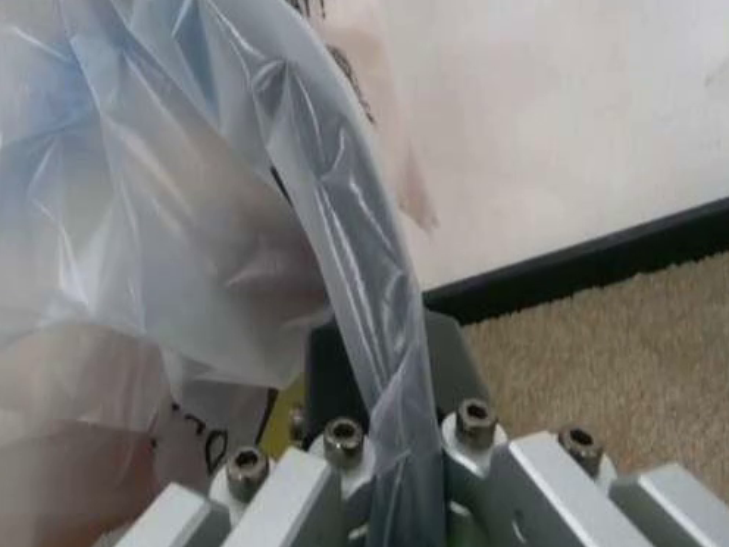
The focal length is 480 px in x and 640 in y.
[request] How far back from the lens is the point at <722, 249>? Roughly is fine.
[reply] About 51 centimetres.
[request] From where the camera stands, is the point at <647, 234> or the point at <622, 103> closer?
[reply] Should be the point at <622, 103>.
[request] what depth is the point at <641, 346> at
Roughly is fine.
[reply] Approximately 48 centimetres.
[request] Using depth, how far is the point at <641, 346> from the point at <509, 387>? Roughly is fine.
[reply] About 12 centimetres.
